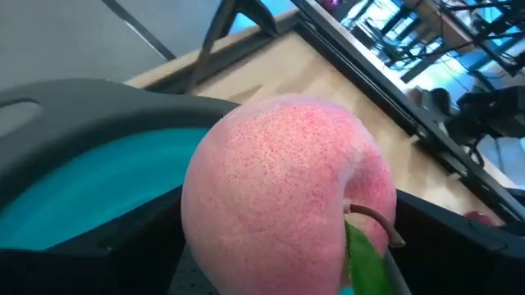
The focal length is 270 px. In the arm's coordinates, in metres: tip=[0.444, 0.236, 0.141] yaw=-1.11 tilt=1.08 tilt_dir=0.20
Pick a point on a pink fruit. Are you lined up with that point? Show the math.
Pink fruit: pixel (282, 197)
Going straight down, the gripper lands at: (288, 196)
Error right in the picture ≈ -0.021 m
Error up in the picture ≈ -0.020 m
Picture right, in the arm's axes = (cos(yaw), sin(yaw)) = (cos(-1.11), sin(-1.11)) = (0.445, -0.896)
Picture up, in the arm's axes = (-sin(yaw), cos(yaw)) = (0.896, 0.445)
Move = error right × picture right + error up × picture up = -0.021 × (0.445, -0.896) + (-0.020) × (0.896, 0.445) = (-0.027, 0.010) m
Goal = tip + move = (0.444, 0.236) + (-0.027, 0.010) = (0.417, 0.246) m
Distance to move = √((-0.027)² + 0.010²) = 0.029 m
Lined up (within 0.02 m)? 0.029 ≥ 0.02, so no
